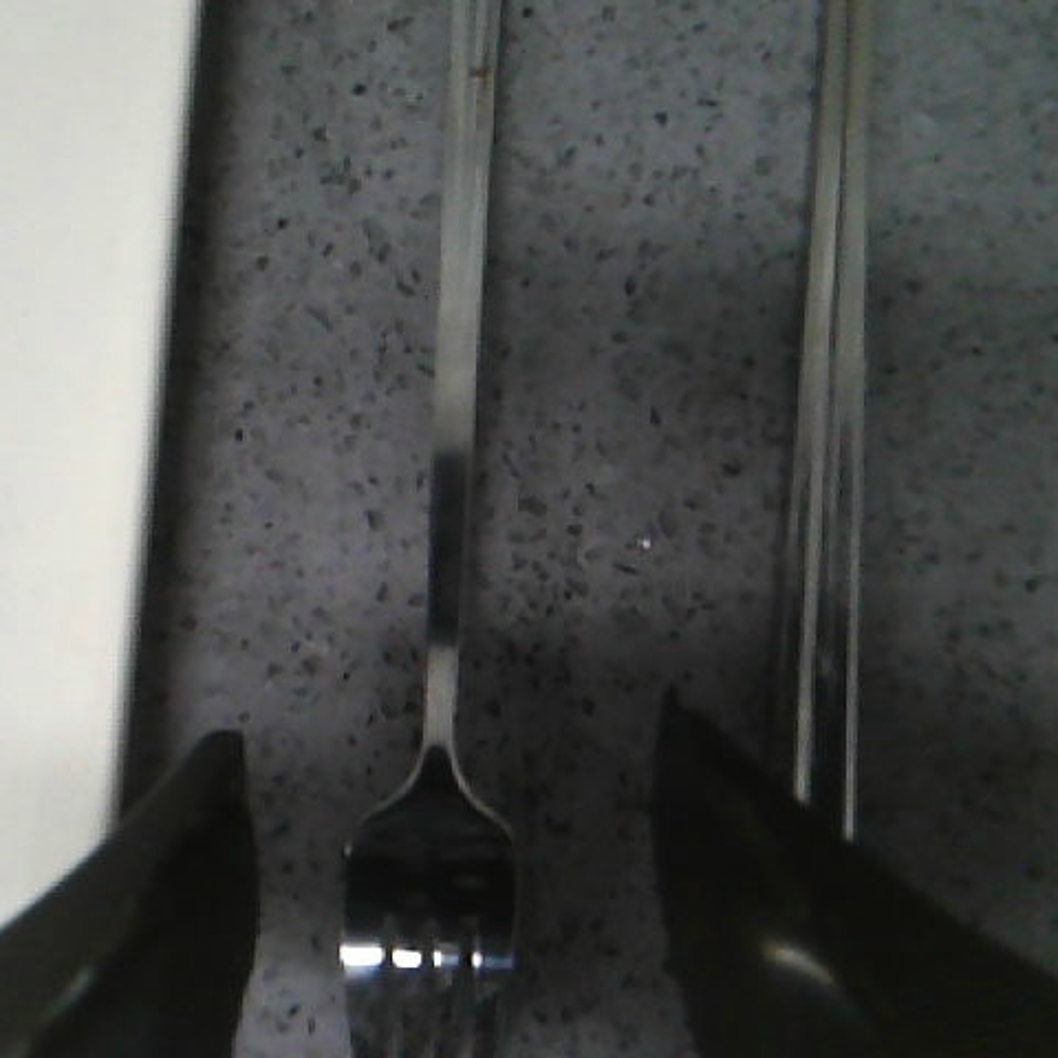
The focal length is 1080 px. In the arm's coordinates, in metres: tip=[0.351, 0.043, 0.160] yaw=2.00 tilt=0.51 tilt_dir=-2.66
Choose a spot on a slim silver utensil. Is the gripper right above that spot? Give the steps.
Slim silver utensil: at (428, 909)
Going straight down, the gripper lands at: (467, 768)
Error right in the picture ≈ -0.006 m
Error up in the picture ≈ -0.017 m
Picture right, in the arm's axes = (cos(yaw), sin(yaw)) = (cos(2.00), sin(2.00)) = (-0.416, 0.909)
Picture up, in the arm's axes = (-sin(yaw), cos(yaw)) = (-0.909, -0.416)
Move = error right * picture right + error up * picture up = -0.006 * (-0.416, 0.909) + (-0.017) * (-0.909, -0.416) = (0.018, 0.002) m
Goal = tip + move = (0.351, 0.043) + (0.018, 0.002) = (0.369, 0.045) m
Length of the move = sqrt(0.018^2 + 0.002^2) = 0.018 m
Lined up (within 0.02 m)? 0.018 < 0.02, so yes
